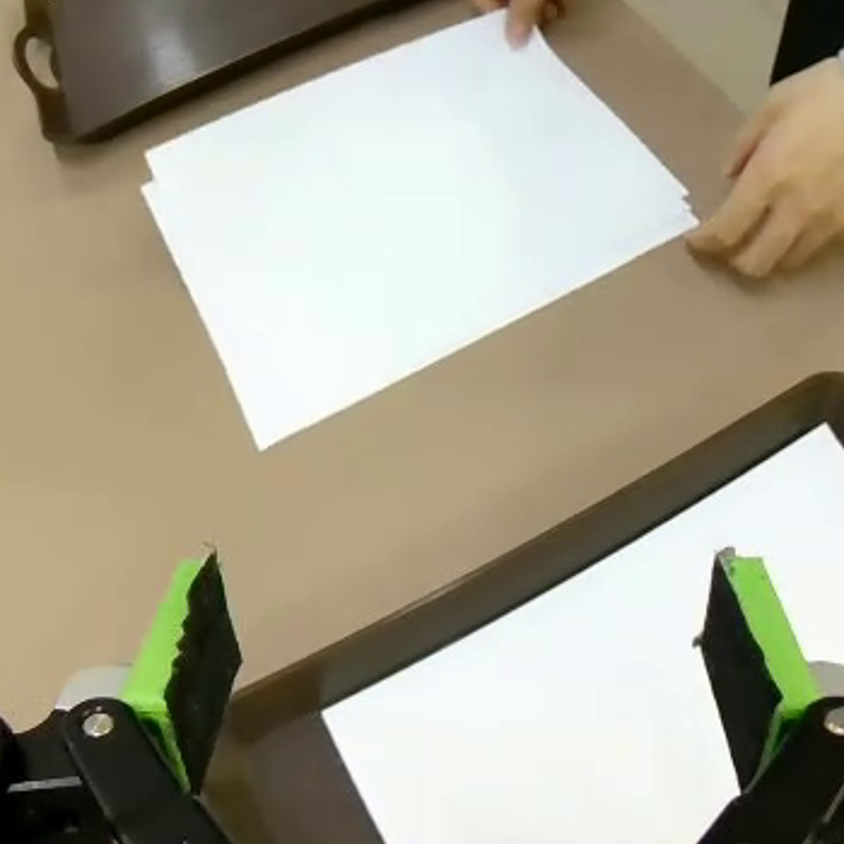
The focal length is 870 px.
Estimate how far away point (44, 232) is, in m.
0.588
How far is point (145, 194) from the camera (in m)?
0.591
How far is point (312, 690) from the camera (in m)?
0.387
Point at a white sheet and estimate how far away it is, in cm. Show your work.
Position in the image: (403, 203)
Edges: (196, 304), (608, 109)
Apparent size = sqrt((608 - 196)**2 + (304 - 109)**2) = 456 px
True size ~ 30.3 cm
Depth = focal length * true size / apparent size = 870 * 30.3 / 456 = 57.8 cm
